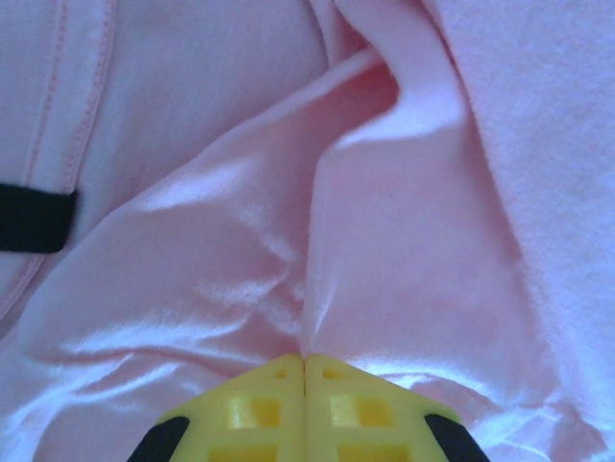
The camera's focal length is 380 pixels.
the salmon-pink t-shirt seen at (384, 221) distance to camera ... 0.108 m
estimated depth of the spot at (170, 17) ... 0.084 m
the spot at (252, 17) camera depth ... 0.088 m
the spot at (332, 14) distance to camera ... 0.092 m
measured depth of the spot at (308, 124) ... 0.096 m
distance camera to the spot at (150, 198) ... 0.092 m
